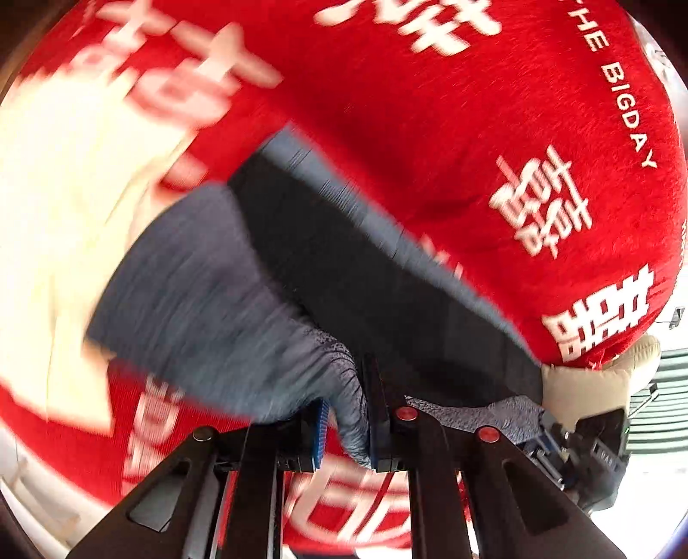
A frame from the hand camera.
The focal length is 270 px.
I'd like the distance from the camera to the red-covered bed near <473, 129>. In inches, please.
10.4 in
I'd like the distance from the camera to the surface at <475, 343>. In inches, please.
15.4 in
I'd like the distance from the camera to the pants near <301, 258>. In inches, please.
9.8 in
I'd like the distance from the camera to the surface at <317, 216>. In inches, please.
10.6 in
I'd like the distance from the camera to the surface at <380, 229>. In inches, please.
12.8 in
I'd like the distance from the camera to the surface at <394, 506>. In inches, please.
10.2 in
